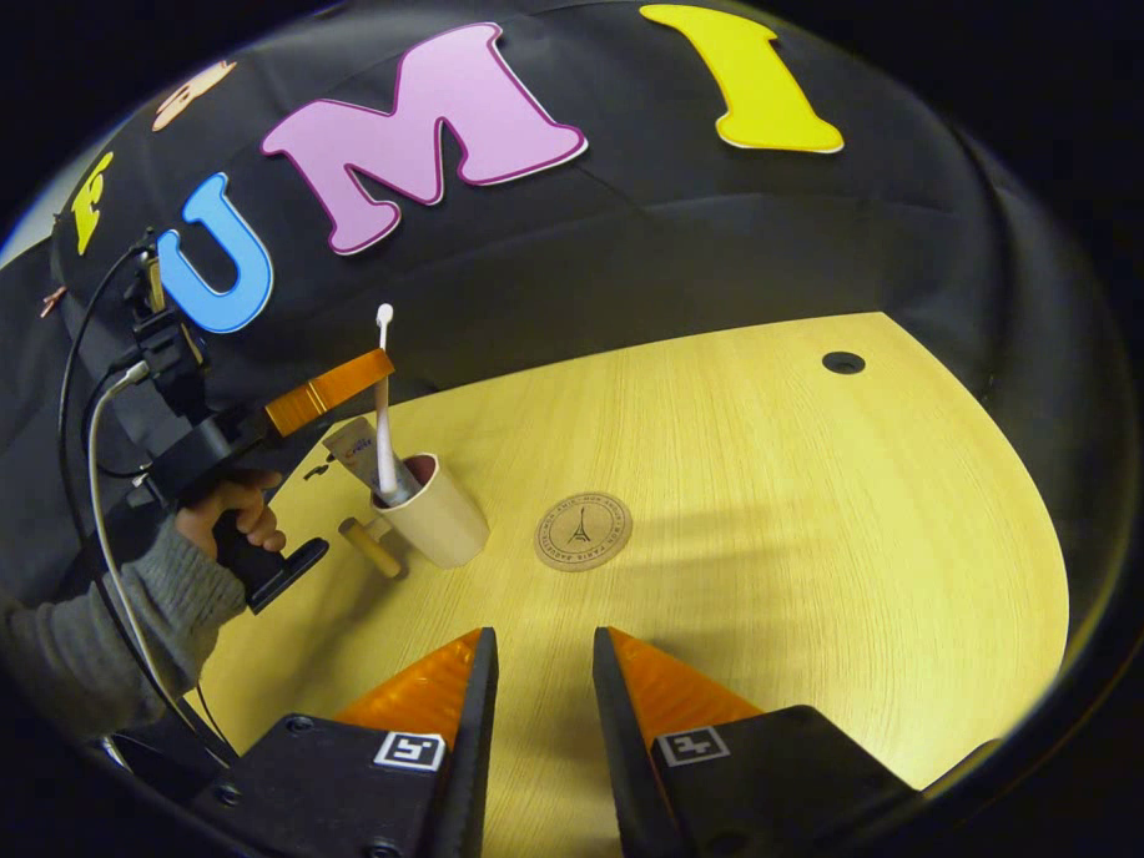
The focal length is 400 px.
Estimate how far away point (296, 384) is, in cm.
69.5
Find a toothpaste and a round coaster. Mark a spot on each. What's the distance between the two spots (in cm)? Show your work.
Toothpaste: at (353, 440), depth ≈ 32.1 cm
Round coaster: at (586, 525), depth ≈ 35.0 cm
Gap across the image ≈ 22.0 cm
Depth gap = 35.0 - 32.1 = 2.9 cm
Total distance = √(gap across the image² + depth gap²) = √(22.0² + 2.9²) = 22.2 cm
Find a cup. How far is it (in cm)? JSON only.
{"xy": [437, 519], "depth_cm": 34.2}
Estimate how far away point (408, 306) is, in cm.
53.6
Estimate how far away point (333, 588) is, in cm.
41.8
